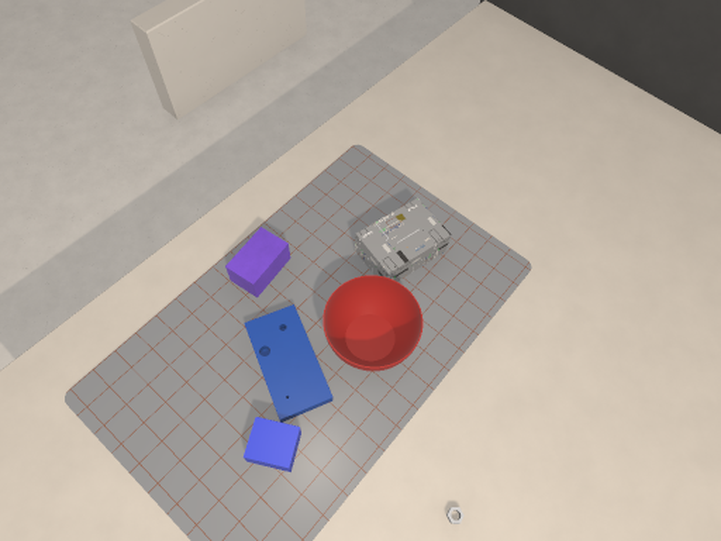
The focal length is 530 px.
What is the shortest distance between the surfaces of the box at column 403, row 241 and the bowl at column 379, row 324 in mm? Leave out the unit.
21
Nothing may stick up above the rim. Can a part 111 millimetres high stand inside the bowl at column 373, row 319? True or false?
false
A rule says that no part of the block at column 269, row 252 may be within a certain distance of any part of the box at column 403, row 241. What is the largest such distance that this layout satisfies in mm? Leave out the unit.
106
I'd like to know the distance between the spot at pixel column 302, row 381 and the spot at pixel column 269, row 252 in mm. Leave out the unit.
205
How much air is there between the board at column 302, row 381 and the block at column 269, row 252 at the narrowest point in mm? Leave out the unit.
41
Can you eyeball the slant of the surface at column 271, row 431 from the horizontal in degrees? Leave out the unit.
0
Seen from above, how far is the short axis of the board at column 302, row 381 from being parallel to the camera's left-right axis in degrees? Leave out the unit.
28
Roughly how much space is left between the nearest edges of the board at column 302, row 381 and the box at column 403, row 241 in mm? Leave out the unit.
138
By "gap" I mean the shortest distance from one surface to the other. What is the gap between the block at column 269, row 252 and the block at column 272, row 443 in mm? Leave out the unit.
195
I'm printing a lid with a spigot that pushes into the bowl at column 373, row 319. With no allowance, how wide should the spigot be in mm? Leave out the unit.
137
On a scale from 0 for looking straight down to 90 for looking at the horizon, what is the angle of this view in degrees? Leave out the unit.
28
